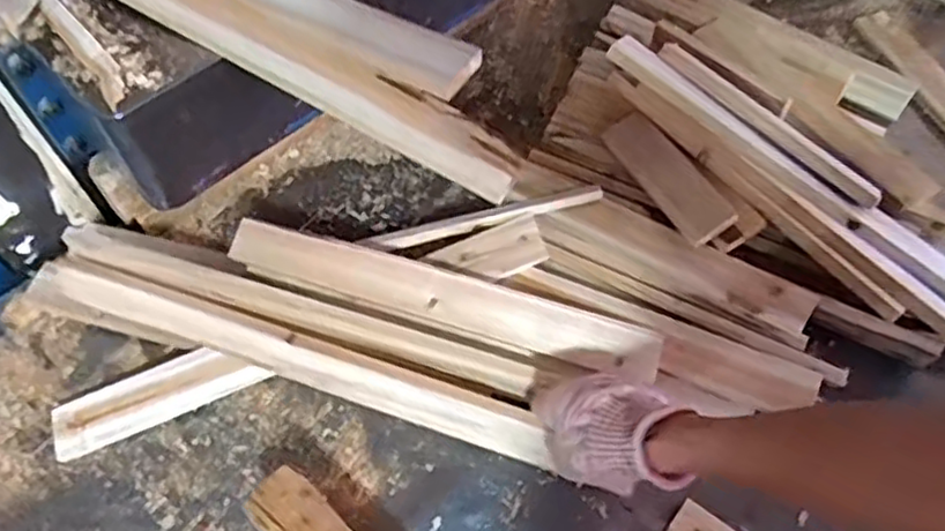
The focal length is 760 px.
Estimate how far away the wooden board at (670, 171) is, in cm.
75.5
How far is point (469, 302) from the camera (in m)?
0.694
